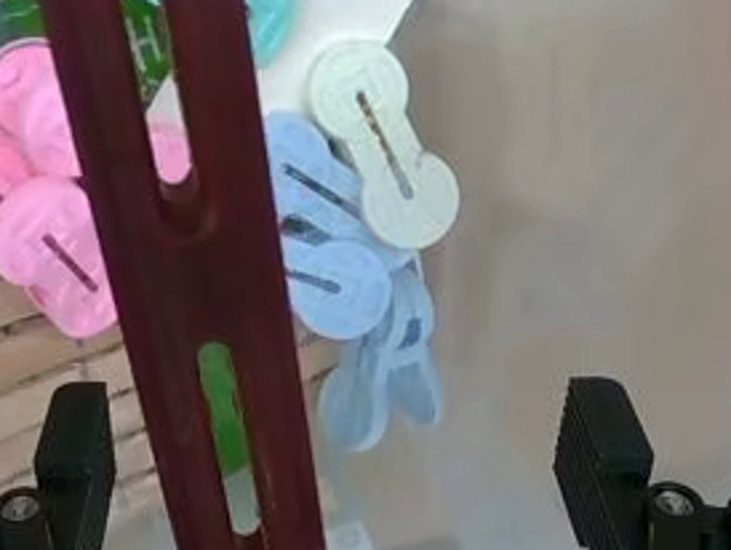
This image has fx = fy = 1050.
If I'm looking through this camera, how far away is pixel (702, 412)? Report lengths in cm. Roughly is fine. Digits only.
40
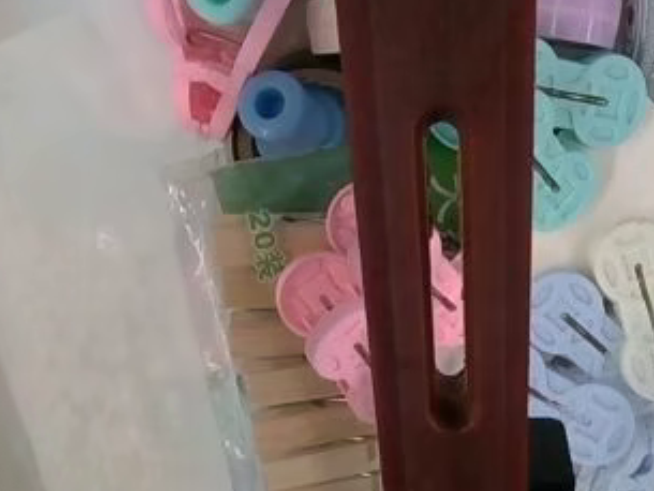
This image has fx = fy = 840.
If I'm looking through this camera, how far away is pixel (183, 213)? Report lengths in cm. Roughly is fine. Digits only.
28
